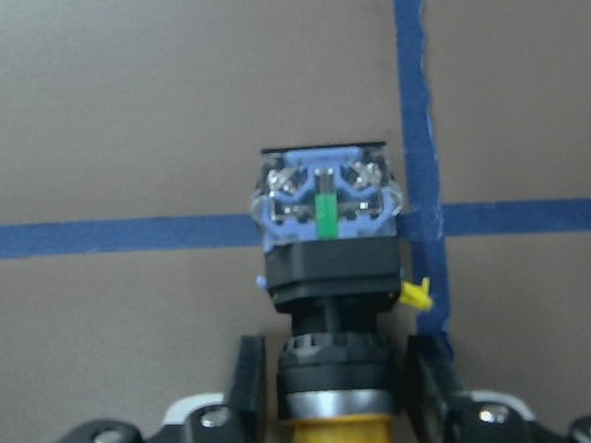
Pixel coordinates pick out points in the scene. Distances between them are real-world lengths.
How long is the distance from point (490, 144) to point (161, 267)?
104mm

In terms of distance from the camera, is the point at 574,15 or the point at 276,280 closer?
the point at 276,280

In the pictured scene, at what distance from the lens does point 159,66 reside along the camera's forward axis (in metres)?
0.185

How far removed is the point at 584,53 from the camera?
0.179 meters

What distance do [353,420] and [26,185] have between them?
0.120 m

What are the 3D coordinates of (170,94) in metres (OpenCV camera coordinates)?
(-0.039, -0.040, 0.182)

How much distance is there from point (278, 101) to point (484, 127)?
6.3 cm

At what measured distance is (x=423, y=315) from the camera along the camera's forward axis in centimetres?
16.0

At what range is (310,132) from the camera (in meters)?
0.176

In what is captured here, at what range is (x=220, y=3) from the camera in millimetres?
190

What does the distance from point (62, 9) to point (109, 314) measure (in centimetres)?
10.3

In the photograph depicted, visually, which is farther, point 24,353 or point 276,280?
point 24,353

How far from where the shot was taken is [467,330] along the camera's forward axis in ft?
0.521

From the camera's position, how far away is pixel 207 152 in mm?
176

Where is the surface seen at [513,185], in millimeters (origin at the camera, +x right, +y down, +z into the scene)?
(64, -10, 169)

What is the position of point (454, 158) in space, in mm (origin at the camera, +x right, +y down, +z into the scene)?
(47, -19, 172)

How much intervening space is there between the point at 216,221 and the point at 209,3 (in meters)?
0.074

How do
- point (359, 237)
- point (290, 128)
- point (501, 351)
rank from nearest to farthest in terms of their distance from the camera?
point (359, 237) → point (501, 351) → point (290, 128)

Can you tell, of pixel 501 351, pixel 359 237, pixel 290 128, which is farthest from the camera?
pixel 290 128

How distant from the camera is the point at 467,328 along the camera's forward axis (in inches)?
6.25

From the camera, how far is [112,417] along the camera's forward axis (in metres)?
0.157

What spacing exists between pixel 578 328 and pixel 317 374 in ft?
0.255

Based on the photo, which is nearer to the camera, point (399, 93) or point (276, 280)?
point (276, 280)
